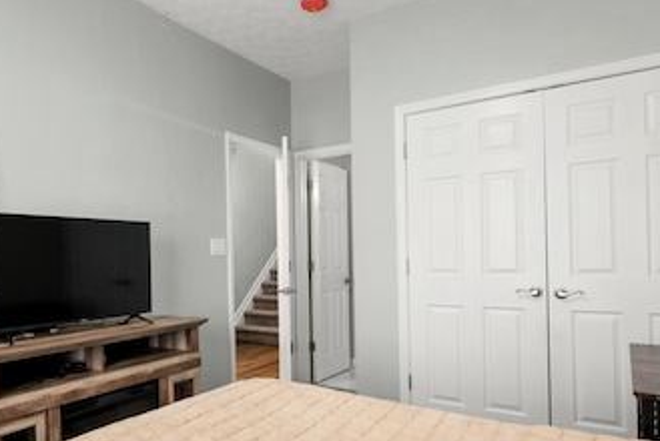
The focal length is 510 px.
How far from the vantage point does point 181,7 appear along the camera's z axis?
10.8ft

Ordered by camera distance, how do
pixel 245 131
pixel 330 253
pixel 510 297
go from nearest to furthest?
pixel 510 297 → pixel 245 131 → pixel 330 253

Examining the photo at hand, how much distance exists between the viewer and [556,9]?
10.5 ft

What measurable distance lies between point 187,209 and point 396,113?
1547mm

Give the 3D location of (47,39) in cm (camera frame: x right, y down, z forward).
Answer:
(-153, -97, 260)

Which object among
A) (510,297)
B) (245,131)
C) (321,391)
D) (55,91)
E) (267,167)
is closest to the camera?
(321,391)

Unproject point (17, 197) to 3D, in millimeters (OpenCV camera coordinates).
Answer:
(-1583, -118, 2357)

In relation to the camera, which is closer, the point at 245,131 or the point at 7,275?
the point at 7,275

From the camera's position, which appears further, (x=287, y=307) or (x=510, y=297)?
(x=287, y=307)

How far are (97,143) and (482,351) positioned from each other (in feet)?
8.57

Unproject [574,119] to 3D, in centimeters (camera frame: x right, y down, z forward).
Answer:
(128, -53, 311)

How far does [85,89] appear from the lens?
280cm

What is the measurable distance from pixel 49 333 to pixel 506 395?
2.58 metres

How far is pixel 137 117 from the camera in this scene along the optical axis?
10.3 feet

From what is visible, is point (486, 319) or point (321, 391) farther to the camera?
point (486, 319)

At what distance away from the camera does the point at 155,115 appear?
329cm

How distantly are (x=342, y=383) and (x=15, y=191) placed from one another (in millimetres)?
3454

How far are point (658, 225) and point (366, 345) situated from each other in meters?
1.74

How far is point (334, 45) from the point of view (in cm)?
409

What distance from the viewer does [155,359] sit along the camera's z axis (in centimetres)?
259

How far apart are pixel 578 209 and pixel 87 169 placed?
8.98 feet

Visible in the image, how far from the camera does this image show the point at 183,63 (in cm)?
355

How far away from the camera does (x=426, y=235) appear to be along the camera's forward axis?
135 inches
